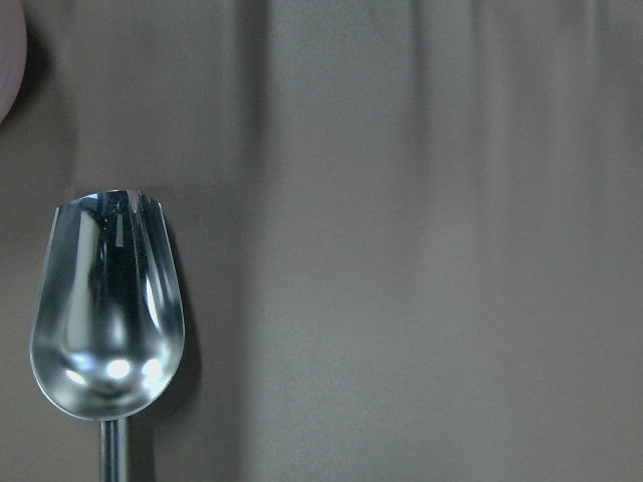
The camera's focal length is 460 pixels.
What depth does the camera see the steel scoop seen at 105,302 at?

30.0 cm.

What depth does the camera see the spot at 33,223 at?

32.6 cm.

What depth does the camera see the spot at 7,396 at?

33.2 cm.

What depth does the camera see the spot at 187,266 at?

32.8 cm.

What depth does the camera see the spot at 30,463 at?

33.4 cm.

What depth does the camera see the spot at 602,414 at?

33.2 cm.

